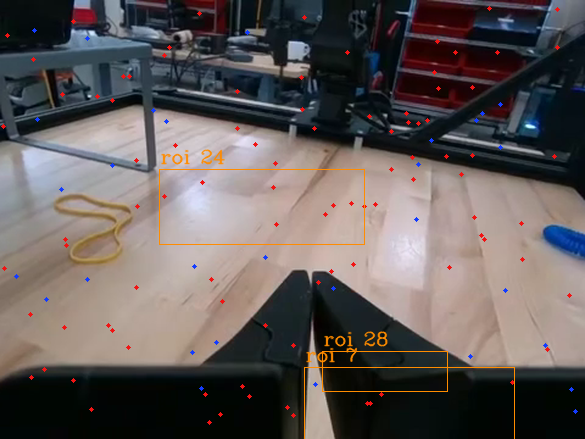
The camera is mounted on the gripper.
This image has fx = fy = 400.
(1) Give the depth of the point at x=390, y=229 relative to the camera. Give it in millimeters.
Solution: 390
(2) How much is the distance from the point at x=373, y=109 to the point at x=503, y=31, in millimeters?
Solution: 3679
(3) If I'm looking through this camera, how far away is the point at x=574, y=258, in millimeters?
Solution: 380
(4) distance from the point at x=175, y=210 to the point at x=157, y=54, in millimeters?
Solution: 1874
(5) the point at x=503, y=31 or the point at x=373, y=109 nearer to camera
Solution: point at x=373, y=109
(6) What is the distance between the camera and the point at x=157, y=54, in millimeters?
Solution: 1961
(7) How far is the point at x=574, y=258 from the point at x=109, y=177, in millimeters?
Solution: 477
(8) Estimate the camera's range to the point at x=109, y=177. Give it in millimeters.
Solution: 425
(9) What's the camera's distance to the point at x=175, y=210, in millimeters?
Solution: 376
